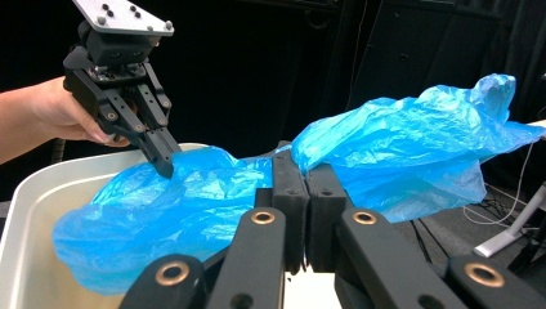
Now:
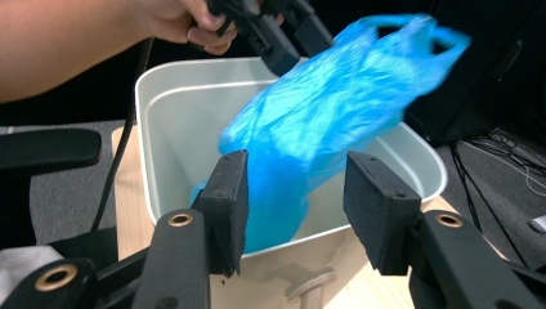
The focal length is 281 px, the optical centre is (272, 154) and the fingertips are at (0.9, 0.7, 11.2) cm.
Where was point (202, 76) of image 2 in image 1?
[93, 169]
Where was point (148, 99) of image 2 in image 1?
[36, 196]
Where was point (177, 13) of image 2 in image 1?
[73, 122]
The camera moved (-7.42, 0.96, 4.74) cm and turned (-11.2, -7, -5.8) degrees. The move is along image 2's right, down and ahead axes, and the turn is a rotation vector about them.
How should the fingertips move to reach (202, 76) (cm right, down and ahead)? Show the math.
Same point in image 1: (93, 169)
Lens distortion: small
Corrected for the turn = (93, 169) rotated by (11.2, 7, 5.8) degrees = (138, 99)
Parallax in x = 138 - 202 = -64 px
Pixels from centre = 138 - 272 = -134 px
Depth = (focal length * move right - pixels from centre * move ahead) / parallax = (281 * (-7.42) - (-134) * 4.74) / (-64) = (-2085.02 - (-635.16)) / (-64) = -1449.86 / (-64) = 22.7 cm
Right of the camera = (x - centre x) * depth / focal length = (202 - 272) * 22.7 / 281 = -5.7 cm
Down from the camera = (y - centre y) * depth / focal length = (76 - 154) * 22.7 / 281 = -6.3 cm
From the fingertips = (right, down, depth) - fingertips = (-5.7, -6.3, 22.7) - (0.9, 0.7, 11.2) = (-6.6, -7.0, 11.5) cm
Would the fingertips close on that exact spot? no
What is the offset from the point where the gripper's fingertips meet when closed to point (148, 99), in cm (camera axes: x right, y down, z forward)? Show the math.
Same point in image 1: (36, 196)
Lens distortion: small
Corrected for the turn = (36, 196) rotated by (11.2, 7, 5.8) degrees = (90, 119)
Parallax in x = 90 - 148 = -58 px
Pixels from centre = 90 - 272 = -182 px
Depth = (focal length * move right - pixels from centre * move ahead) / parallax = (281 * (-7.42) - (-182) * 4.74) / (-58) = (-2085.02 - (-862.68)) / (-58) = -1222.34 / (-58) = 21.1 cm
Right of the camera = (x - centre x) * depth / focal length = (148 - 272) * 21.1 / 281 = -9.3 cm
Down from the camera = (y - centre y) * depth / focal length = (99 - 154) * 21.1 / 281 = -4.1 cm
From the fingertips = (right, down, depth) - fingertips = (-9.3, -4.1, 21.1) - (0.9, 0.7, 11.2) = (-10.2, -4.8, 9.9) cm
Would the fingertips close on that exact spot? no
